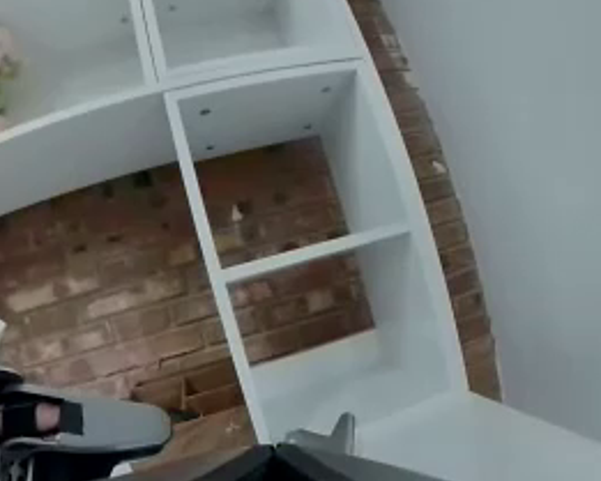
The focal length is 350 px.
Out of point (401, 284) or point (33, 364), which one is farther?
point (33, 364)

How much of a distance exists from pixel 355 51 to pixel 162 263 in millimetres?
535

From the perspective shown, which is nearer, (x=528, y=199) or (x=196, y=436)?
(x=196, y=436)

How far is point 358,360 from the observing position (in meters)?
0.653

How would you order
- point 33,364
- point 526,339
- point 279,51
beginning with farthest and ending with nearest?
point 526,339 > point 33,364 > point 279,51

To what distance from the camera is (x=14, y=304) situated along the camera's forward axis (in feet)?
2.010

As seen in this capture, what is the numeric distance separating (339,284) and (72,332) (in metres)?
0.591

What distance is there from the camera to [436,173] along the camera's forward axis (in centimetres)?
85.2

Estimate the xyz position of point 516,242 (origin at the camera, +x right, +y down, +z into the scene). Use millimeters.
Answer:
(474, -2, 705)

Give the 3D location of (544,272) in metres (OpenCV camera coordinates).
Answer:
(0.505, 0.058, 0.645)

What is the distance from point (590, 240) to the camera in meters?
0.526

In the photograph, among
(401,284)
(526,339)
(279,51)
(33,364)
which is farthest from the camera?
(526,339)

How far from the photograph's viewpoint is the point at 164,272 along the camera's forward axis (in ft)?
2.264

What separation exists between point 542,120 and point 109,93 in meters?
0.838

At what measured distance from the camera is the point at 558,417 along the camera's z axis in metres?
0.645

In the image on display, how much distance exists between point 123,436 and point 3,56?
706 mm

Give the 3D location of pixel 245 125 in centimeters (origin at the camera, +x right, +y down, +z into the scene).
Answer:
(-9.1, -19.4, 56.9)

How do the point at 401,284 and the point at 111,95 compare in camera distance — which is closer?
the point at 111,95

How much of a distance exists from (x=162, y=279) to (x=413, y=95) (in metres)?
0.767

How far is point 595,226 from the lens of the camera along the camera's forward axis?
1.678 feet

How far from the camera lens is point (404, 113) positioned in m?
0.858

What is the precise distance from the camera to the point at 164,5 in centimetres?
62.8

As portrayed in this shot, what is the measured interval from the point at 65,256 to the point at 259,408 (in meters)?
0.551
